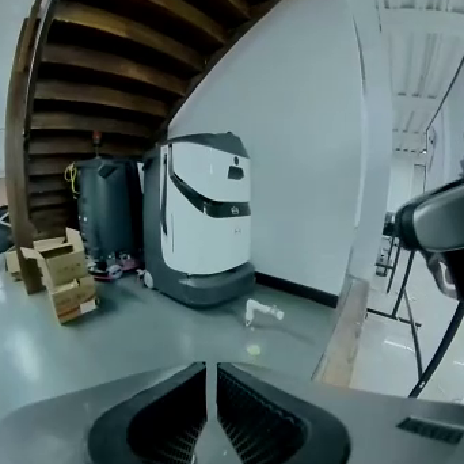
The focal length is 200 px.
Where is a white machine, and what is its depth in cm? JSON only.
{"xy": [197, 223], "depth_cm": 112.3}
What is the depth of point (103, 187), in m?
1.42
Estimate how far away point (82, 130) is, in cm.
130.1
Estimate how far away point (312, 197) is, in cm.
122.1
